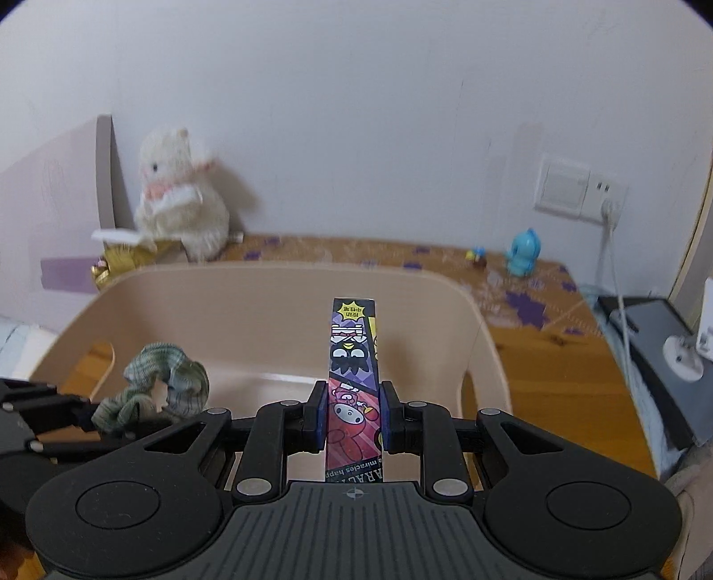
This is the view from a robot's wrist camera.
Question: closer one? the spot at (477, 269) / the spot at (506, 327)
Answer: the spot at (506, 327)

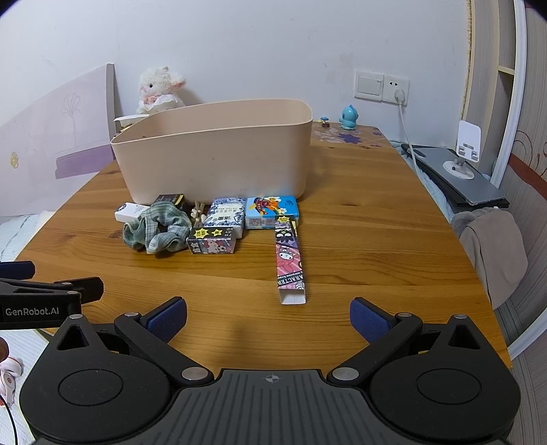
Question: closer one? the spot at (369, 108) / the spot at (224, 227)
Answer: the spot at (224, 227)

